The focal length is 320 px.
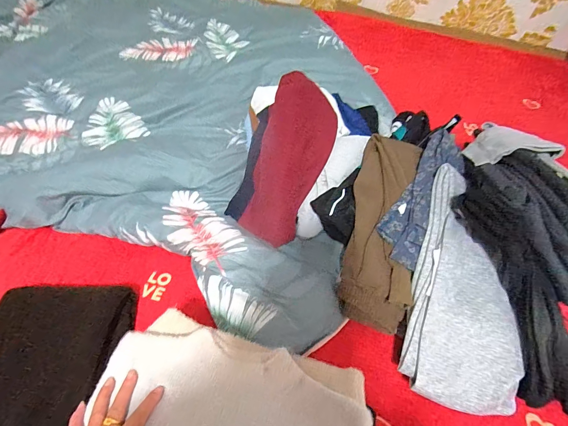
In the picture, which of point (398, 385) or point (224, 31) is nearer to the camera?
point (398, 385)

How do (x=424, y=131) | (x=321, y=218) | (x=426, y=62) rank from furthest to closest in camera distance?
(x=426, y=62) → (x=424, y=131) → (x=321, y=218)

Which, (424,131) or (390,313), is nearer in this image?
(390,313)

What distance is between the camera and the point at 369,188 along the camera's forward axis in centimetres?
67.8

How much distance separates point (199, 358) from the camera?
1.617 feet

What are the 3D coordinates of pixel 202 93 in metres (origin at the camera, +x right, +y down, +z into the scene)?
(-0.268, -0.393, 1.054)

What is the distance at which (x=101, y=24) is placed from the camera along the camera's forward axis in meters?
1.299

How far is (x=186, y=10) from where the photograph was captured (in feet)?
4.669

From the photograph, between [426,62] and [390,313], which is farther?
[426,62]

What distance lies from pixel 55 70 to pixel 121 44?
0.854 ft

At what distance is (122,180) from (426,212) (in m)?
0.701

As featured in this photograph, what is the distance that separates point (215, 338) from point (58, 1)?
1.634m

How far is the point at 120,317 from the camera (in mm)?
594

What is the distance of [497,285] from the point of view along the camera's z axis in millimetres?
599

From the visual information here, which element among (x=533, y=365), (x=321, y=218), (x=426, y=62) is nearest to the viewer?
(x=533, y=365)

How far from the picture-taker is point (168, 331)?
0.500m

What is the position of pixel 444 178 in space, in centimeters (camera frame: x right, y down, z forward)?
(33.4, -7.1, 66.5)

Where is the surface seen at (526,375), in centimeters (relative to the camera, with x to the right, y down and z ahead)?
(41.2, 27.7, 54.5)

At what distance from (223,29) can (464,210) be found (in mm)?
1185

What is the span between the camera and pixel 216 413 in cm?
44.1

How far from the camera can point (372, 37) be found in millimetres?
1242

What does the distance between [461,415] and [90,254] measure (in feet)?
2.713

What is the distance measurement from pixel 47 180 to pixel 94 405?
541 mm
